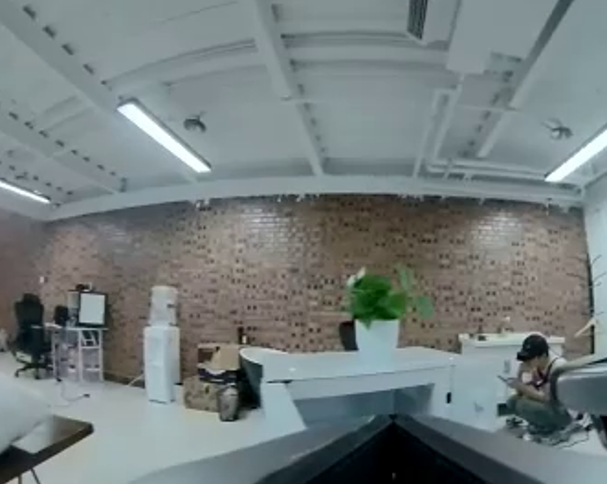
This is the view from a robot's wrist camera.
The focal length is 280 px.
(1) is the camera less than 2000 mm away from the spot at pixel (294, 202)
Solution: Nope.
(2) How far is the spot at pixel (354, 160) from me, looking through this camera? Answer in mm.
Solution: ~3465 mm.
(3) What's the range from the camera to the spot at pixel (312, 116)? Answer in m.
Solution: ~2.812 m.
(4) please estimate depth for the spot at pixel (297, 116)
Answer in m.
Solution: ~2.528 m.
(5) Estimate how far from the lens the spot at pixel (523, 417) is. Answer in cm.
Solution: ~139.7 cm.
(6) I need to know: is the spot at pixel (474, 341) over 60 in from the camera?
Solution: Yep.
